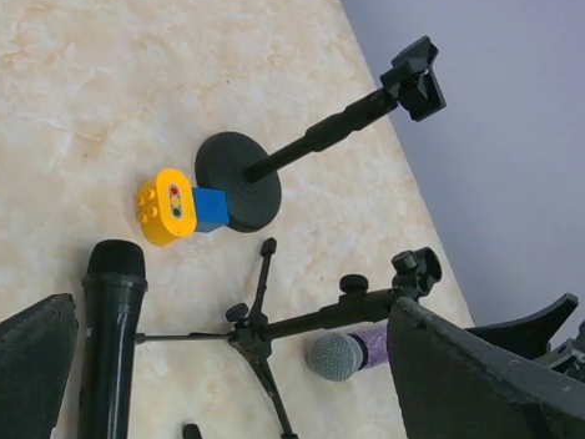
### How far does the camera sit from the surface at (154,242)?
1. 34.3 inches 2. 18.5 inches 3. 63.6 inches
2. 18.5 inches

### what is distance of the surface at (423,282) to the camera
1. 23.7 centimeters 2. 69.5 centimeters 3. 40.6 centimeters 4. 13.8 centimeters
3. 40.6 centimeters

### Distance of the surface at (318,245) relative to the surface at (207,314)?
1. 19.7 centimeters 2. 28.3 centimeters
1. 19.7 centimeters

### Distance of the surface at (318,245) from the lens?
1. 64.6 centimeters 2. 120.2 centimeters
1. 64.6 centimeters

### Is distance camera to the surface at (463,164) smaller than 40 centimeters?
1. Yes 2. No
2. No

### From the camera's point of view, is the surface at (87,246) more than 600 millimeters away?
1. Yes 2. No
2. No

